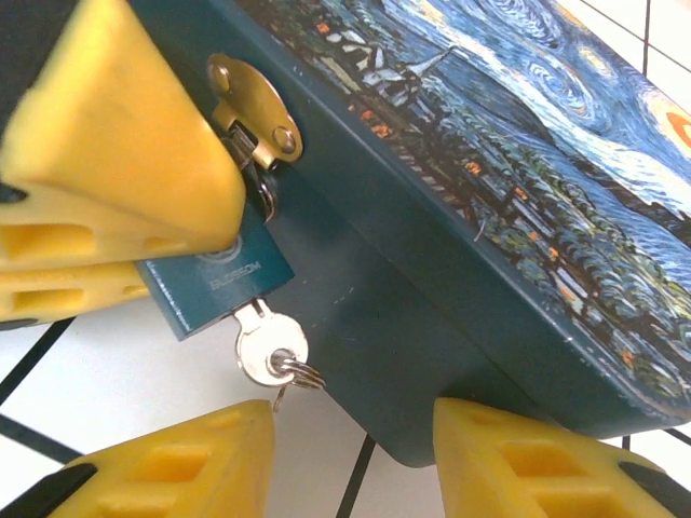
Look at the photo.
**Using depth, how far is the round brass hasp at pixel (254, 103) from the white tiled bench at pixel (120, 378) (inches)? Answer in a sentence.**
The segment joining the round brass hasp at pixel (254, 103) and the white tiled bench at pixel (120, 378) has a length of 3.6 inches.

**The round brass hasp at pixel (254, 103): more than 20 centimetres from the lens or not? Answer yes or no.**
No.

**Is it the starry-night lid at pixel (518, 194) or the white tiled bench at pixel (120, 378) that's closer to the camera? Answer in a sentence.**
Of the starry-night lid at pixel (518, 194) and the white tiled bench at pixel (120, 378), the lower depth value goes to the starry-night lid.

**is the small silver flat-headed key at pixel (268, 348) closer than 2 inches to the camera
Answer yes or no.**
No.

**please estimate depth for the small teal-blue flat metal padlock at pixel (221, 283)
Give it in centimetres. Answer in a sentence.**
From the lens, the small teal-blue flat metal padlock at pixel (221, 283) is about 7.6 centimetres away.

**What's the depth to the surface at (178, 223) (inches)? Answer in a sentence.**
Along the camera's viewing axis, the surface at (178, 223) is 2.5 inches out.

